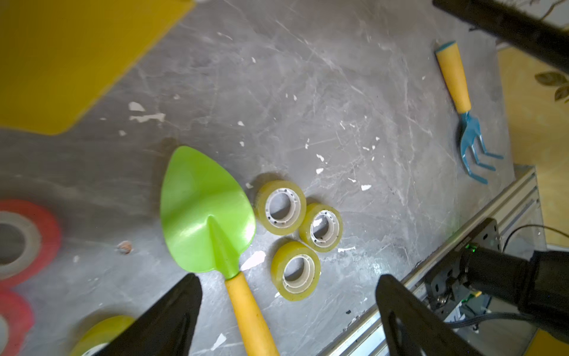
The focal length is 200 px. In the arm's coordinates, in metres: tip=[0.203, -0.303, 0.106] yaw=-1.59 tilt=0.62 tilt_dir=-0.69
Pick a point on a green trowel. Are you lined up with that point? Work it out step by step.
Green trowel: pixel (206, 213)
Spot straight below the gripper: (243, 232)
Gap right in the image ≈ -0.032 m
Gap up in the image ≈ 0.018 m
Image right, in the arm's axes = (cos(yaw), sin(yaw)) = (cos(-1.59), sin(-1.59)) = (-0.019, -1.000)
Image up, in the arm's axes = (-sin(yaw), cos(yaw)) = (1.000, -0.019)
Move = gap right * image right + gap up * image up = -0.032 * (-0.019, -1.000) + 0.018 * (1.000, -0.019) = (0.019, 0.032) m
New position = tip + move = (0.203, -0.303) + (0.019, 0.032) = (0.222, -0.271) m
Length of the move = sqrt(0.019^2 + 0.032^2) = 0.037 m
Lined up (within 0.02 m)? 0.037 >= 0.02, so no
